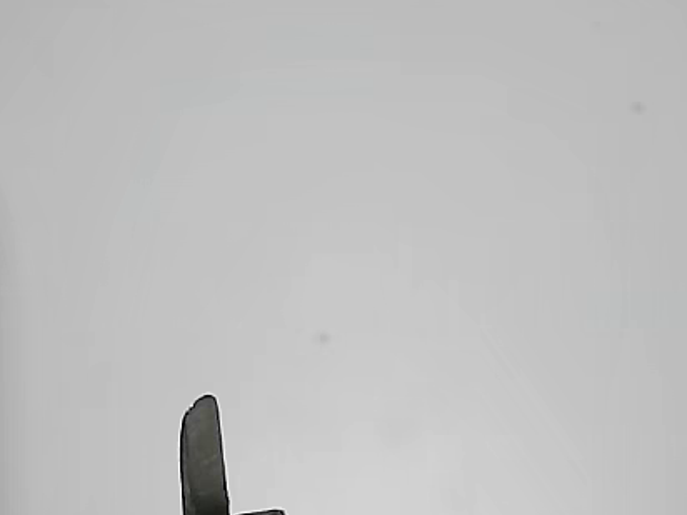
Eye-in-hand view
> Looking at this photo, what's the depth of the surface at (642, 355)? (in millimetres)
305
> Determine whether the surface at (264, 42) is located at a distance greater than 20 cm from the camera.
Yes
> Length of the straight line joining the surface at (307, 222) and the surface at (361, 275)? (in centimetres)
2.3
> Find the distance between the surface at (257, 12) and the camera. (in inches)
14.5
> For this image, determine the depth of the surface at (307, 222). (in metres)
0.330
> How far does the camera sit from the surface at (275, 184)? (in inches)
13.3
